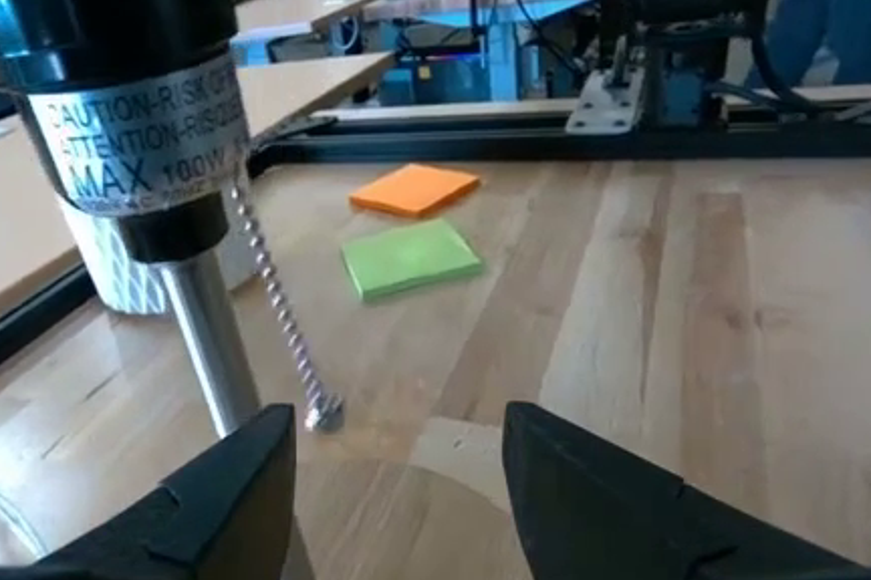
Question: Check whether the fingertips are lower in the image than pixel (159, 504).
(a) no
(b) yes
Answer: a

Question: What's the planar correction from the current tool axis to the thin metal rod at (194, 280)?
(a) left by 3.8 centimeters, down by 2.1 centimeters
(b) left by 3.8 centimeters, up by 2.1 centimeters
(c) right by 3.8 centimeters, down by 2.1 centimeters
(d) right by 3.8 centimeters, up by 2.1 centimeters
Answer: b

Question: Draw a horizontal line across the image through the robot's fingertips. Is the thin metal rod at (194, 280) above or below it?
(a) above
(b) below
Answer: a

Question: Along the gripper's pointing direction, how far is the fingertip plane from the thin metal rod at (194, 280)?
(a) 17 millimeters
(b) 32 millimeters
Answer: a

